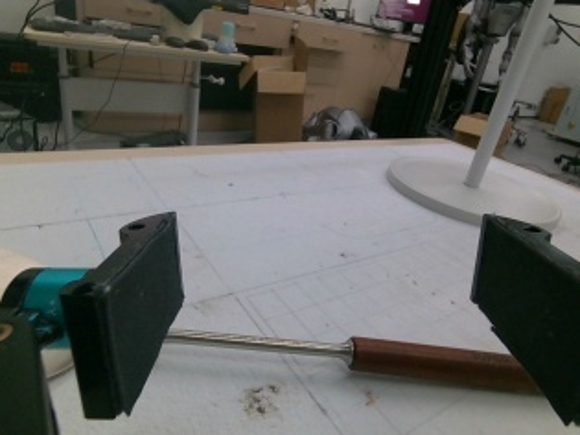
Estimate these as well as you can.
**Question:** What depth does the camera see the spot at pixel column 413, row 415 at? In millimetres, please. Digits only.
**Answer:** 195

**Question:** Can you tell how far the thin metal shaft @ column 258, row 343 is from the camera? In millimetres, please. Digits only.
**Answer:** 204

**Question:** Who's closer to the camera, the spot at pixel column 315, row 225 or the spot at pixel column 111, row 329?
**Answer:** spot at pixel column 111, row 329

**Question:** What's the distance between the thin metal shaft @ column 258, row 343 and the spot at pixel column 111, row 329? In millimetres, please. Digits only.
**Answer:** 148

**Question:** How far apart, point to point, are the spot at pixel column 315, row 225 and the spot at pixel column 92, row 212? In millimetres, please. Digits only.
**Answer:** 189

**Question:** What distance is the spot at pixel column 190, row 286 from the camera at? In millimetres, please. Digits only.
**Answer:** 256

